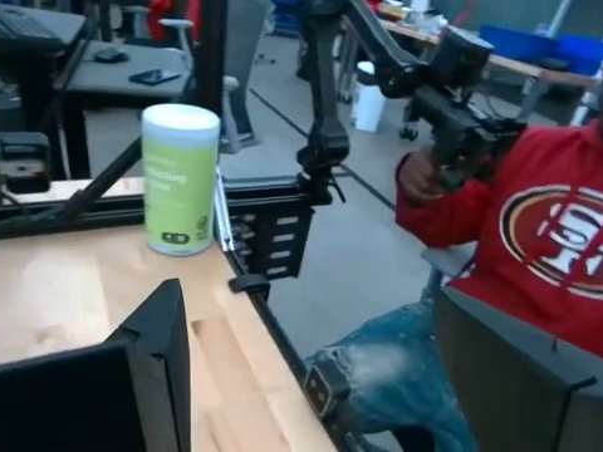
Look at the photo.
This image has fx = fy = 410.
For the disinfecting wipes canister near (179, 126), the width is 10.0 cm.
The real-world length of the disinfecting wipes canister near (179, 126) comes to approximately 23.1 cm.
